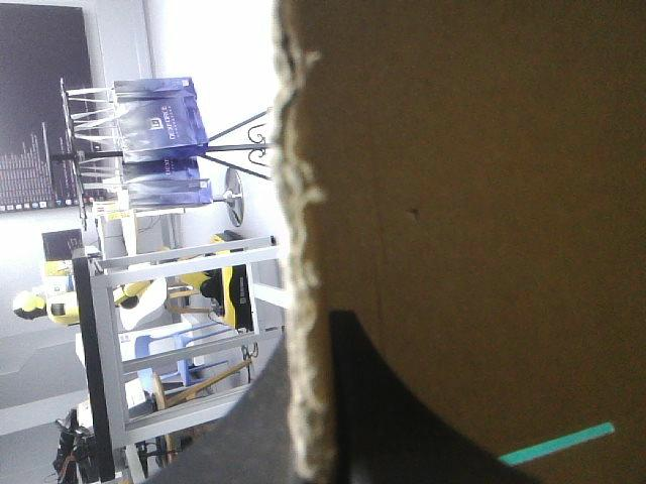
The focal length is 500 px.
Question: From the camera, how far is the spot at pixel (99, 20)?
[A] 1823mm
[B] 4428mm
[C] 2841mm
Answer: B

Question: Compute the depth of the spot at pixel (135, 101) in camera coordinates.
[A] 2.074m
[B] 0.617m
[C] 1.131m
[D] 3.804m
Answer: A

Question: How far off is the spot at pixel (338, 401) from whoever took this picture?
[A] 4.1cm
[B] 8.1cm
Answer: B

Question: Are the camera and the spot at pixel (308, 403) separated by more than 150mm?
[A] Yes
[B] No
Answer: B

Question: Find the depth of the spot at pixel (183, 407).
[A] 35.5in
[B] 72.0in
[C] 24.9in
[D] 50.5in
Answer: B

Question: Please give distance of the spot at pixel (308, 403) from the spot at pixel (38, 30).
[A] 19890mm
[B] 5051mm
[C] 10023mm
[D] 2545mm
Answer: B

